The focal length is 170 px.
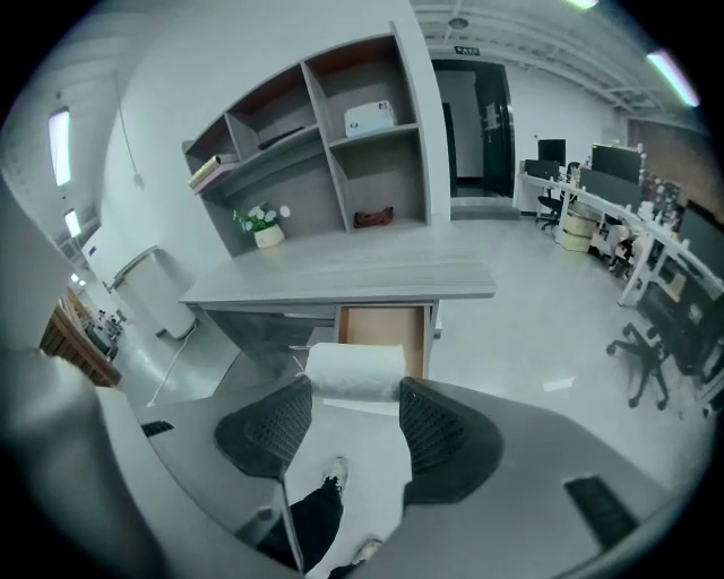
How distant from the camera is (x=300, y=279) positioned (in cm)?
33.8

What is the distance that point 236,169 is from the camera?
1.391 feet

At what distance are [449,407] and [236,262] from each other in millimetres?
777

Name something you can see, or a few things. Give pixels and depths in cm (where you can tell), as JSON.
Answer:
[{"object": "table", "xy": [341, 282]}, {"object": "white roll", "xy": [353, 368], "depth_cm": 10.6}, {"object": "open drawer", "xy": [384, 327]}]

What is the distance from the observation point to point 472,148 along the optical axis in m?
1.942

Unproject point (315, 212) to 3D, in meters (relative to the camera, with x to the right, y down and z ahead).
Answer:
(-0.170, -0.291, 0.578)

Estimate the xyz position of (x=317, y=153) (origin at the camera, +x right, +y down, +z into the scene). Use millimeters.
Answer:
(-139, -434, 439)

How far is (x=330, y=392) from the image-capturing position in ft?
0.342

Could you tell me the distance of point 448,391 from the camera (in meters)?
0.077

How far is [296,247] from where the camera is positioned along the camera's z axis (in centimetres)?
52.1

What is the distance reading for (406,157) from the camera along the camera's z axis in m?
0.407

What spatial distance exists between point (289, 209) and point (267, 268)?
29.1 cm

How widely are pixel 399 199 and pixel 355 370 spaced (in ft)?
1.745

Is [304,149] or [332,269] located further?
[304,149]

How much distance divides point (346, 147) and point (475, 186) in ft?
9.093

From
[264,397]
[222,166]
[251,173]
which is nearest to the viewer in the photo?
[264,397]

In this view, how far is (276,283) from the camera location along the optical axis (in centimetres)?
35.3

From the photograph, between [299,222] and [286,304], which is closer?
[286,304]
